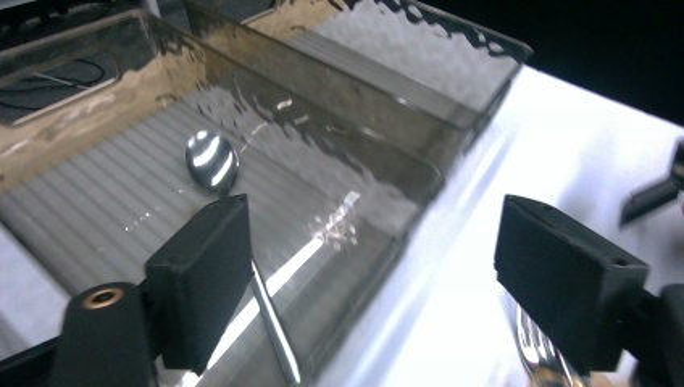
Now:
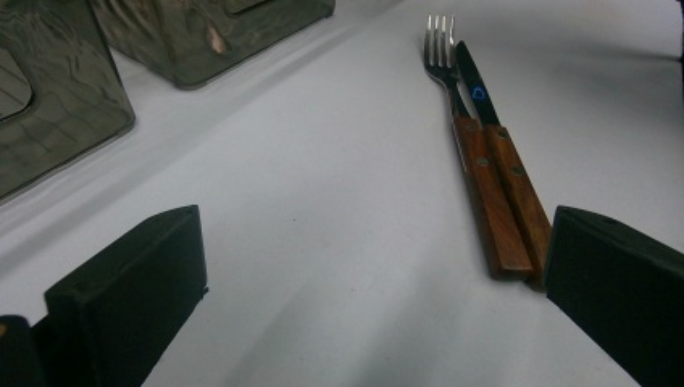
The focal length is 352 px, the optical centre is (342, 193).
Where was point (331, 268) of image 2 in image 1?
out of view
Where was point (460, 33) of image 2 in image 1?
hidden
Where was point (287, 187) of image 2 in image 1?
out of view
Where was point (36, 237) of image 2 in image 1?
out of view
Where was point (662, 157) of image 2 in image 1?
out of view
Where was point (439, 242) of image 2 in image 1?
out of view
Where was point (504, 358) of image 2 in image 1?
out of view
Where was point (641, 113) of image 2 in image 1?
out of view
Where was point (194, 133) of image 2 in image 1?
out of view
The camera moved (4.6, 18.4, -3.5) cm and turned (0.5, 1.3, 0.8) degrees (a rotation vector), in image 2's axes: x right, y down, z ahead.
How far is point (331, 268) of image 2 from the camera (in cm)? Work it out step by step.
Same point in image 1: out of view, so can't triangulate
Estimated depth ≈ 14.1 cm
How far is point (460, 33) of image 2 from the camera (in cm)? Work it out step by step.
Same point in image 1: hidden, so can't triangulate
Estimated depth ≈ 29.5 cm
